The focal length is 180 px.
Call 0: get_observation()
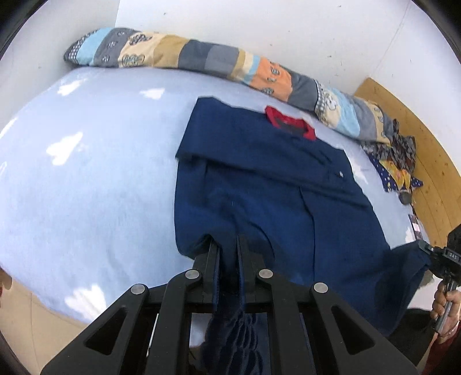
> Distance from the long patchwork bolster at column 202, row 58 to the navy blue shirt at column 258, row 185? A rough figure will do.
57 centimetres
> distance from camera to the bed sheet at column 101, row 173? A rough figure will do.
24 centimetres
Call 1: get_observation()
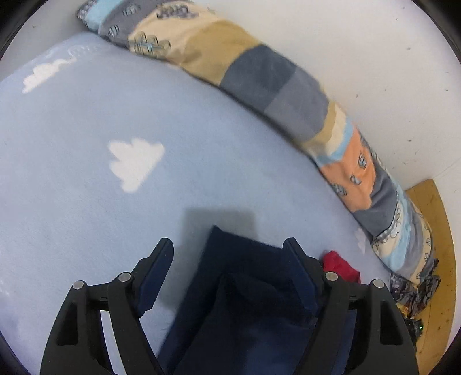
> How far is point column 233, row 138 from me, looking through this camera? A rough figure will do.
31 centimetres
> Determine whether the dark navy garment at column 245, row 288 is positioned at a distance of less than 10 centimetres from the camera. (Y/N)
N
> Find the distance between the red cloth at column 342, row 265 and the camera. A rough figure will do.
30 centimetres
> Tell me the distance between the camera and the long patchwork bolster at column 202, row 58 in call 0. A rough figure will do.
53 centimetres
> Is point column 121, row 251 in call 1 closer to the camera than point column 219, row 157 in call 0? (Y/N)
Y
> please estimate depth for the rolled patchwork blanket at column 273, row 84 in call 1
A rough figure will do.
29 centimetres
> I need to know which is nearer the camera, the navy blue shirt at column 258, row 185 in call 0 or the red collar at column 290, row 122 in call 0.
The navy blue shirt
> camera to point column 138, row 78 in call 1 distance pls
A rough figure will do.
26 centimetres
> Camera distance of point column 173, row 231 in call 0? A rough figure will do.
23 centimetres
